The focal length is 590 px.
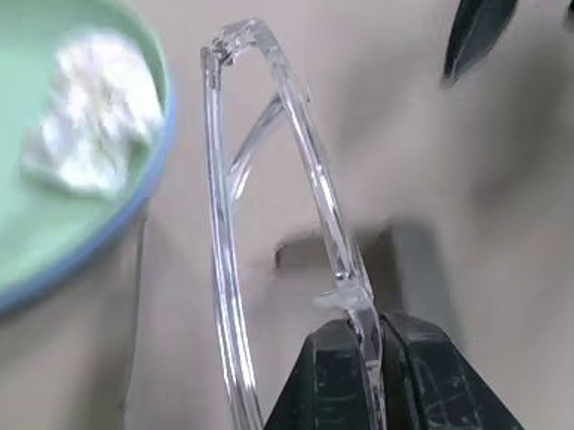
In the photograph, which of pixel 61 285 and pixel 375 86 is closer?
pixel 61 285

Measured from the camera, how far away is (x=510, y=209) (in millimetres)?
230

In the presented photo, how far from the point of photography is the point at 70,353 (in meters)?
0.207

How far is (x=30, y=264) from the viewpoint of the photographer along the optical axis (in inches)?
8.46

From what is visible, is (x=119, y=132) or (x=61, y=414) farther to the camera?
(x=119, y=132)

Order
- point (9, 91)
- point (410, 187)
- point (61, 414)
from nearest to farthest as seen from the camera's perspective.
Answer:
point (61, 414)
point (410, 187)
point (9, 91)

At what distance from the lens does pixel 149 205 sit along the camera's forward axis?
0.243 m

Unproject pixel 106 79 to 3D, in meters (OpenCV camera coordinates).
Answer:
(-0.074, -0.055, 0.248)

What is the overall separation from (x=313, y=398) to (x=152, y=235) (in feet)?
0.572

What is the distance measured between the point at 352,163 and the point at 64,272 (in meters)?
0.121

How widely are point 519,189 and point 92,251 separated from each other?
6.61 inches

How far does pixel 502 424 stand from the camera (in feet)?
0.212

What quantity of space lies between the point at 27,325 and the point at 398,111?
0.176 meters

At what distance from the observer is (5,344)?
21.1 centimetres

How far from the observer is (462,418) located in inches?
2.57

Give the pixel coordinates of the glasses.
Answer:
(316, 168)

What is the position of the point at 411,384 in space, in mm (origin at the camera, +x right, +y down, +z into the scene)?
(16, 22, 72)

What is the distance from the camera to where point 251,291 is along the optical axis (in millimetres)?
216
